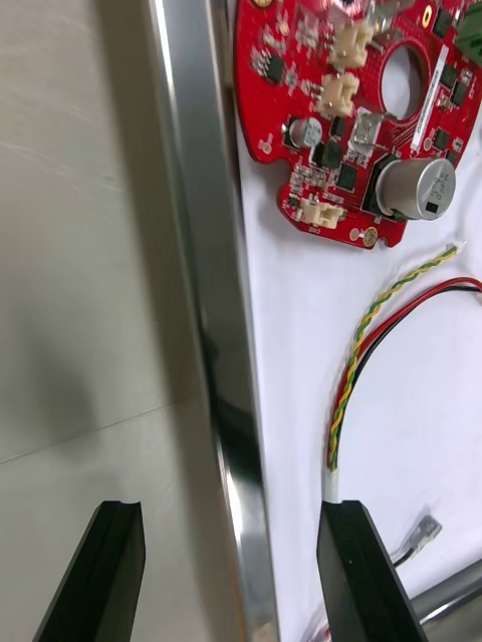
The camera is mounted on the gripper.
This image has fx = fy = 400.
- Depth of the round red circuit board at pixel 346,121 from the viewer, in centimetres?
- I'd estimate 10.7 centimetres.
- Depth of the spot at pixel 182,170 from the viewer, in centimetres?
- I'd estimate 9.8 centimetres.
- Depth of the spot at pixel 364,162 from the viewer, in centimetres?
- I'd estimate 11.3 centimetres.
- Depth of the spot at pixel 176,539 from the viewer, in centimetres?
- I'd estimate 13.9 centimetres.
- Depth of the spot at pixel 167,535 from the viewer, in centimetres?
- I'd estimate 13.7 centimetres.
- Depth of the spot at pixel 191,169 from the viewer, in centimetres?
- I'd estimate 9.9 centimetres.
